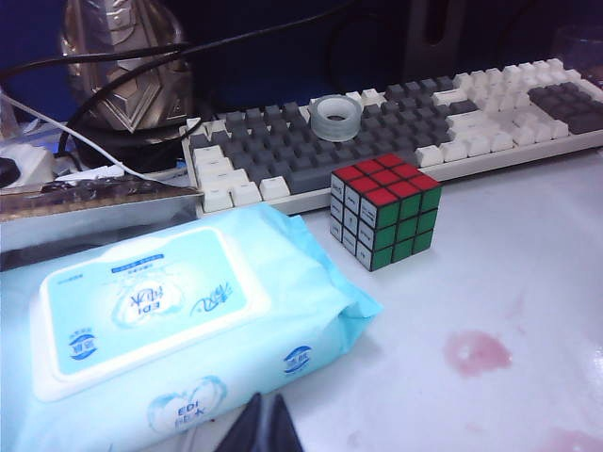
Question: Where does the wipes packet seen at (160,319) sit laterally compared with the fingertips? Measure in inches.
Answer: 2.5 in left or so.

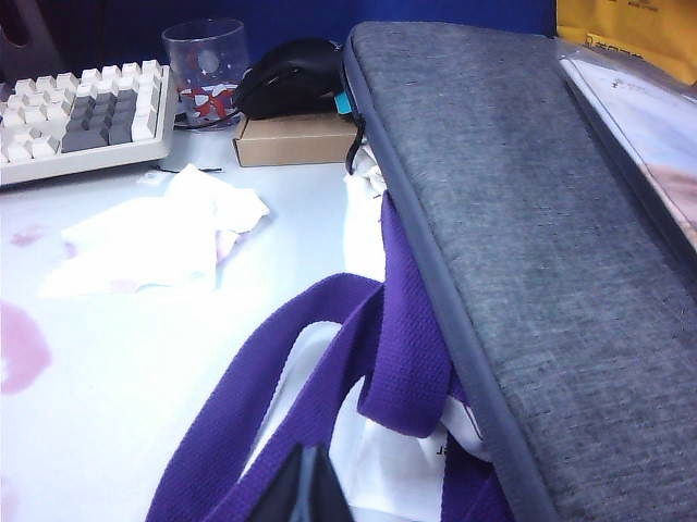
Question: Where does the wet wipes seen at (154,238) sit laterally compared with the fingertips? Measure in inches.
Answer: 5.7 in left or so.

